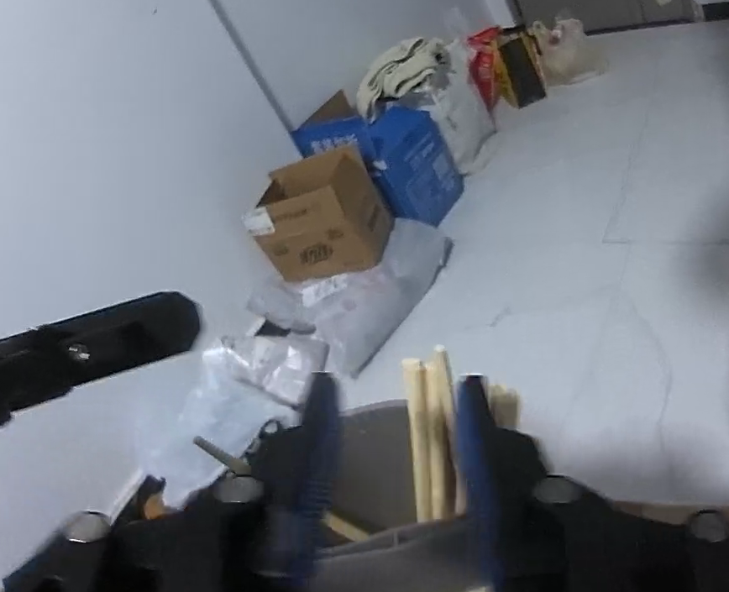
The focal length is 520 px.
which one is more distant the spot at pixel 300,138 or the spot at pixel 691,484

the spot at pixel 300,138

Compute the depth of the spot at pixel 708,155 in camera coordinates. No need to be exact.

~1.03 m

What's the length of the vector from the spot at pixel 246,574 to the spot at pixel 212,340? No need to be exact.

~1.15 m

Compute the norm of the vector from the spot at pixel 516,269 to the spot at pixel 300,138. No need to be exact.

~0.65 m

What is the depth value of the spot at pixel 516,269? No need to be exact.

~1.10 m

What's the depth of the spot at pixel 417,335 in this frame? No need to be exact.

~1.10 m

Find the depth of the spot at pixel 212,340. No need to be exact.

~1.17 m

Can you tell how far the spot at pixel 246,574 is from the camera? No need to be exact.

~0.07 m

